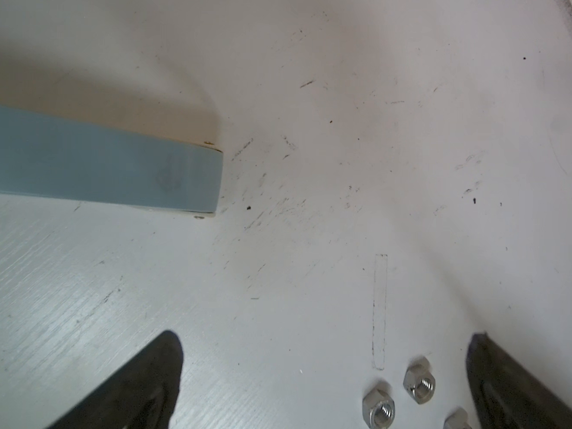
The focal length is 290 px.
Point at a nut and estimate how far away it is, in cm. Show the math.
Position in the image: (378, 409)
Edges: (365, 395), (390, 424)
Apparent size = sqrt((390 - 365)**2 + (424 - 395)**2) = 38 px
True size ~ 3.0 cm
Depth = focal length * true size / apparent size = 290 * 3.0 / 38 = 22.9 cm
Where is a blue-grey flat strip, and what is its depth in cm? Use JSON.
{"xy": [64, 156], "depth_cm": 12.2}
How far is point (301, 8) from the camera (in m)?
0.222
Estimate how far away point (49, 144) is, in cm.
11.9
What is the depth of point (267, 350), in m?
0.208
